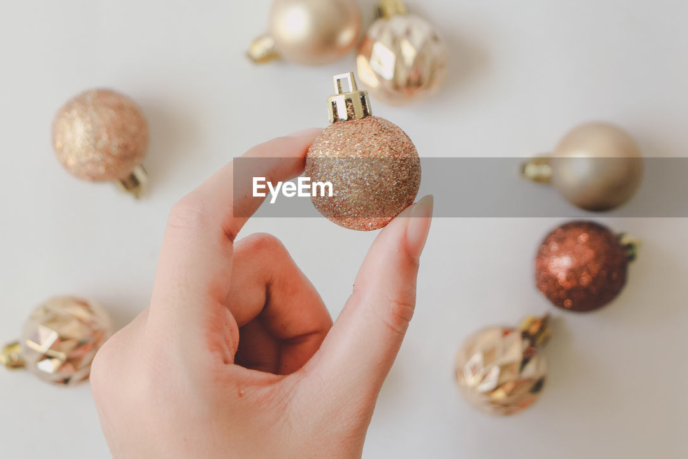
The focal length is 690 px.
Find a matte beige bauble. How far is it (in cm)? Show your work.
Pixel: (592, 166)
Opposite edges: (522, 169), (643, 164)
Apparent size = sqrt((643 - 522)^2 + (169 - 164)^2) = 121 px
Real size ≈ 4.1 cm
Depth = focal length * real size / apparent size = 690 * 4.1 / 121 = 23.4 cm
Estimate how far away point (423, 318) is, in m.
0.260
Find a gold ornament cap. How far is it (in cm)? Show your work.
Pixel: (347, 100)
Opposite edges: (341, 74), (351, 118)
Apparent size = sqrt((351 - 341)^2 + (118 - 74)^2) = 45 px
Real size ≈ 1.1 cm
Depth = focal length * real size / apparent size = 690 * 1.1 / 45 = 16.9 cm
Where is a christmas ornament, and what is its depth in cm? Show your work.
Pixel: (362, 162)
Opposite edges: (343, 74), (376, 227)
Apparent size = sqrt((376 - 343)^2 + (227 - 74)^2) = 157 px
Real size ≈ 3.5 cm
Depth = focal length * real size / apparent size = 690 * 3.5 / 157 = 15.4 cm
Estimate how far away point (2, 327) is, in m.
0.255
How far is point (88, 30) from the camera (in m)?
0.245
